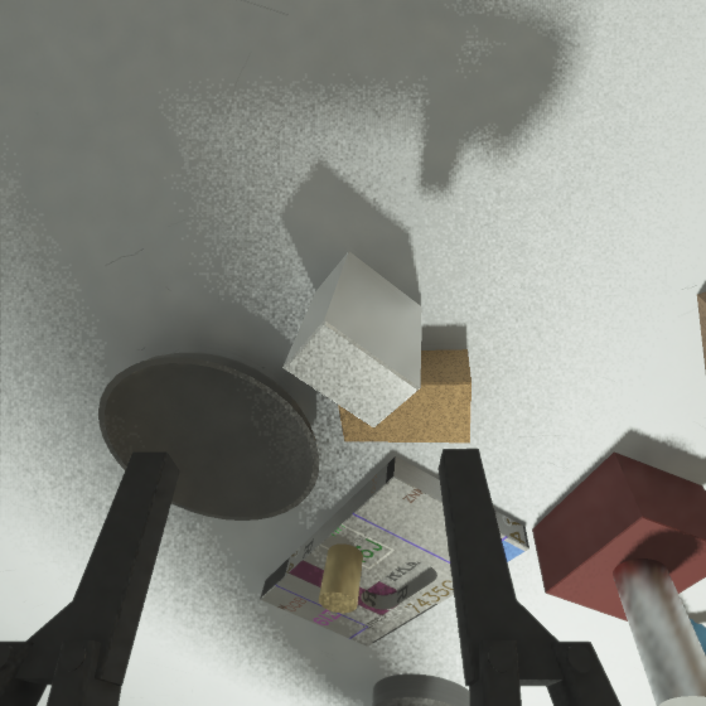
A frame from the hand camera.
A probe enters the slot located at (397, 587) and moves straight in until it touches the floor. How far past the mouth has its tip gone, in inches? 0.4
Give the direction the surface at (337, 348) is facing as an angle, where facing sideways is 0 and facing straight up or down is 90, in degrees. 90
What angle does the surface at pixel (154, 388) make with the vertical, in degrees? 52
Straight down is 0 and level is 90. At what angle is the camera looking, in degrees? 35
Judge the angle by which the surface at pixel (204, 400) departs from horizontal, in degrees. 0
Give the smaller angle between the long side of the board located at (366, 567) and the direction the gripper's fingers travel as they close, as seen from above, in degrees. 57
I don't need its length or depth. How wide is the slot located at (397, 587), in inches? 1.0
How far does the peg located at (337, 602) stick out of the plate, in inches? 1.1
